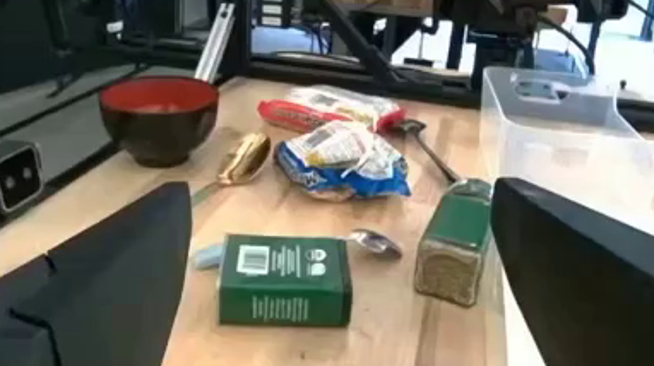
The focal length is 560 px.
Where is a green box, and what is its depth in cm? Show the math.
Location: (283, 281)
Opposite edges: (219, 279), (350, 282)
Span in pixels = sqrt((350 - 219)^2 + (282 - 279)^2) = 131 px
Actual span ≈ 7.9 cm
Depth = focal length * actual span / span in pixels = 560 * 7.9 / 131 = 33.8 cm
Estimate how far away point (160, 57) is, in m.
0.871
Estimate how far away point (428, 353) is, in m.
0.327
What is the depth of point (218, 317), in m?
0.346
